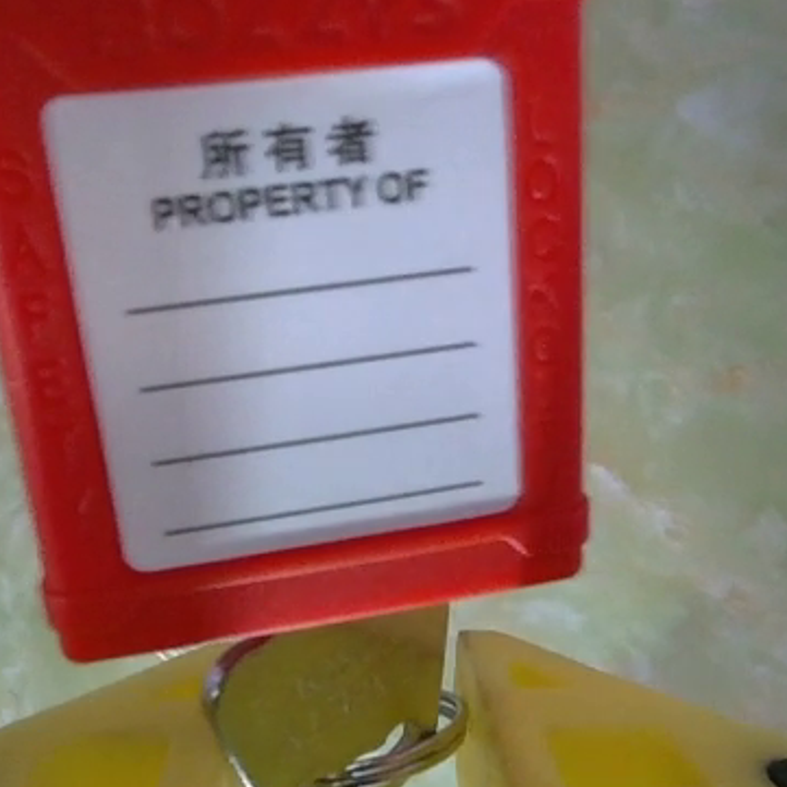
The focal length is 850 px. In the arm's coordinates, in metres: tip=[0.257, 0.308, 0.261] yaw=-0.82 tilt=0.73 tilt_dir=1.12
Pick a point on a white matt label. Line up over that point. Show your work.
White matt label: at (293, 245)
Where the gripper would land: (355, 678)
Gap right in the picture ≈ 0.012 m (measured in the arm's xy plane; from this camera angle, the point appears left of the landing spot)
Gap up in the picture ≈ 0.031 m
Picture right, in the arm's axes = (cos(yaw), sin(yaw)) = (cos(-0.82), sin(-0.82)) = (0.682, -0.731)
Picture up, in the arm's axes = (-sin(yaw), cos(yaw)) = (0.731, 0.682)
Move = gap right * picture right + gap up * picture up = 0.012 * (0.682, -0.731) + 0.031 * (0.731, 0.682) = (0.031, 0.012) m
Goal = tip + move = (0.257, 0.308) + (0.031, 0.012) = (0.288, 0.320) m
Length of the move = sqrt(0.031^2 + 0.012^2) = 0.033 m
Already lined up (within 0.02 m)? 0.033 >= 0.02, so no
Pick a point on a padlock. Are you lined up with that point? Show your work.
Padlock: at (273, 160)
Where the gripper would land: (355, 678)
Gap right in the picture ≈ 0.012 m (measured in the arm's xy plane; from this camera angle, the point appears left of the landing spot)
Gap up in the picture ≈ 0.035 m
Picture right, in the arm's axes = (cos(yaw), sin(yaw)) = (cos(-0.82), sin(-0.82)) = (0.682, -0.731)
Picture up, in the arm's axes = (-sin(yaw), cos(yaw)) = (0.731, 0.682)
Move = gap right * picture right + gap up * picture up = 0.012 * (0.682, -0.731) + 0.035 * (0.731, 0.682) = (0.034, 0.015) m
Goal = tip + move = (0.257, 0.308) + (0.034, 0.015) = (0.291, 0.323) m
Length of the move = sqrt(0.034^2 + 0.015^2) = 0.037 m
Lined up (within 0.02 m)? 0.037 >= 0.02, so no
